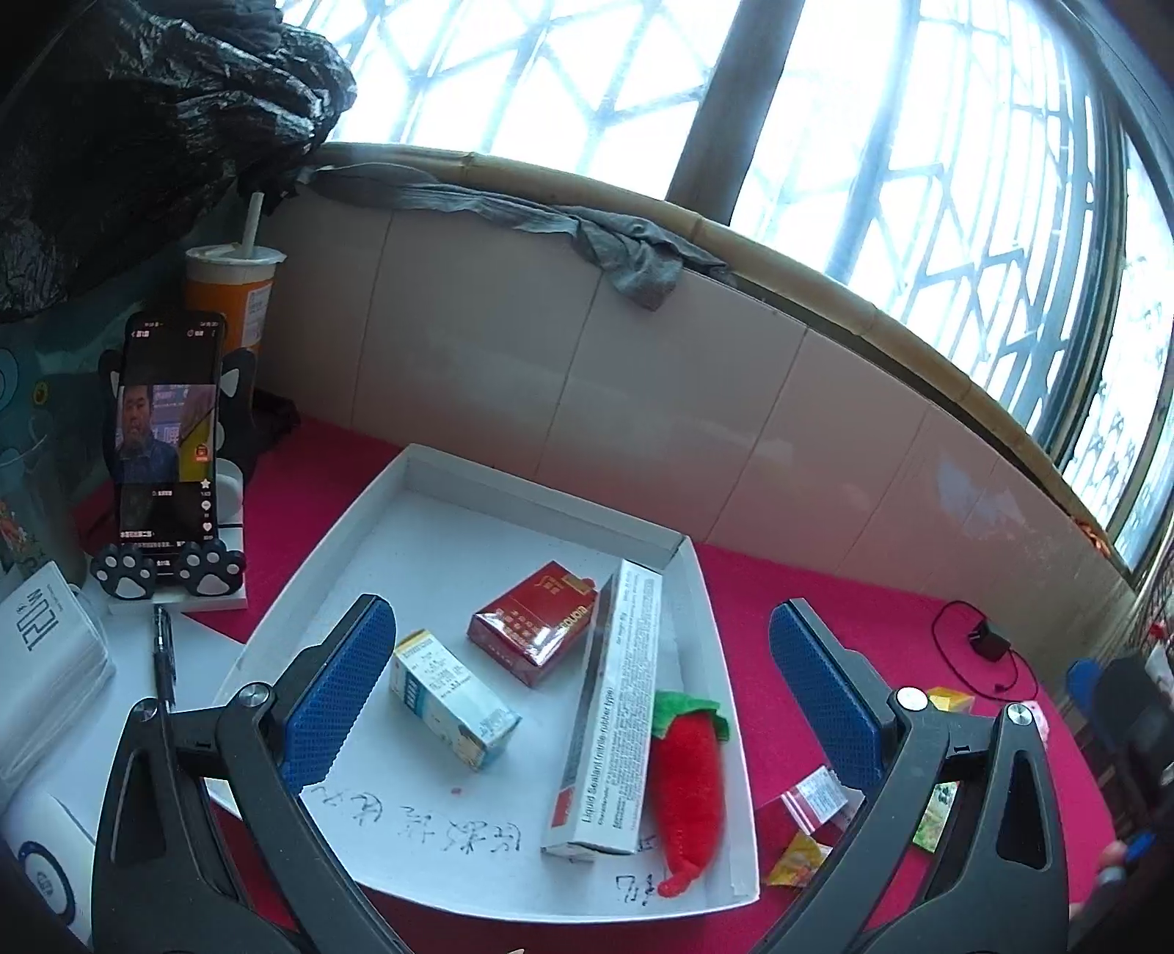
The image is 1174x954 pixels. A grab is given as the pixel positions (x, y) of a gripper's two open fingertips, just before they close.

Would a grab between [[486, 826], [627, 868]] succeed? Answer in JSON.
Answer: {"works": false, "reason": "off_balance"}

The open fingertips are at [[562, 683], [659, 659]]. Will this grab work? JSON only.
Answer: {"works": true}

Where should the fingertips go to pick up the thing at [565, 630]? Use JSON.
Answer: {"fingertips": [[561, 663], [660, 694]]}

